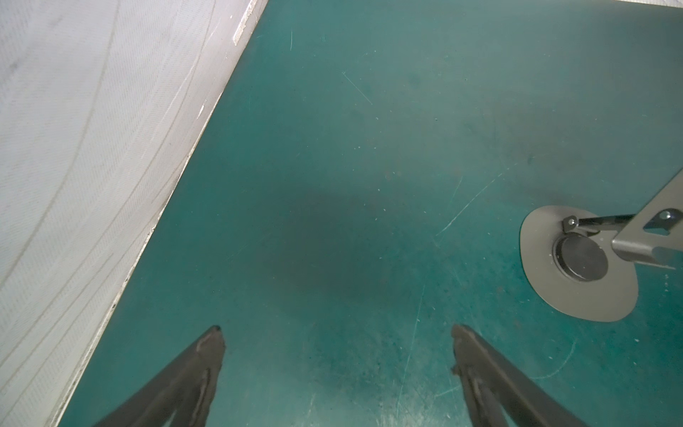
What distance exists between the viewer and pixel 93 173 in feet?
0.634

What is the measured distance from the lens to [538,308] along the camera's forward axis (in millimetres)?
180

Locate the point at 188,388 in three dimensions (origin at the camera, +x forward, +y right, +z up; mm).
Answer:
(74, -46, -52)

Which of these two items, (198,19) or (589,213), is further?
(198,19)

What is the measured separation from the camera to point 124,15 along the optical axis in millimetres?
189

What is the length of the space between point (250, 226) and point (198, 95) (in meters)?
0.174

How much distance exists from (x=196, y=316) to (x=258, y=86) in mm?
223

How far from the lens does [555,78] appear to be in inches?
9.94

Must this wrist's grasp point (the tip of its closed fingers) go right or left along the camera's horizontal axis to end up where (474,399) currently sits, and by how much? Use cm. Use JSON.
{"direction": "right", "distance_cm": 4.8}

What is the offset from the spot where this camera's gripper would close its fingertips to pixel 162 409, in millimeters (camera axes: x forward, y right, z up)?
(-31, -46, 1)

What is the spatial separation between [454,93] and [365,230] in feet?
0.557

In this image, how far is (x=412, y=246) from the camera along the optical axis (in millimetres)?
201

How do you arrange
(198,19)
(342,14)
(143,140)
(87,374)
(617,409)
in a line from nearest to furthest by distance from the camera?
(617,409)
(87,374)
(143,140)
(198,19)
(342,14)

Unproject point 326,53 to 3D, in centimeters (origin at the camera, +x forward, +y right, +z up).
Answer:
(28.1, -1.4, 16.9)

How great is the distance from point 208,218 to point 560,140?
33.7 cm

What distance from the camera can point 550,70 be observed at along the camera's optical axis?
0.256 m

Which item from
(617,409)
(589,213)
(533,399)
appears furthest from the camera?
(589,213)

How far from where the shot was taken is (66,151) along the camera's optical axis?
172mm

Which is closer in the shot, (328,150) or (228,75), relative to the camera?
(328,150)

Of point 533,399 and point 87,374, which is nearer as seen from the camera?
point 533,399

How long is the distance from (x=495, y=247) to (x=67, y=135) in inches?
13.15

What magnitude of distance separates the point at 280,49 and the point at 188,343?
0.969 feet

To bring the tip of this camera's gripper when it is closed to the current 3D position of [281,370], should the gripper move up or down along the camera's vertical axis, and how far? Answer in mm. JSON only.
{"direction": "down", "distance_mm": 60}

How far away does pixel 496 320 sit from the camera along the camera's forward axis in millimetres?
179

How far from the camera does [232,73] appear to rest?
0.282 m

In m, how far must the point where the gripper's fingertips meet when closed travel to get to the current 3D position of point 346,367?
0.098

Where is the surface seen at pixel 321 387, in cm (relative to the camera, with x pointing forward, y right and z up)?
(17.0, -1.2, -11.9)
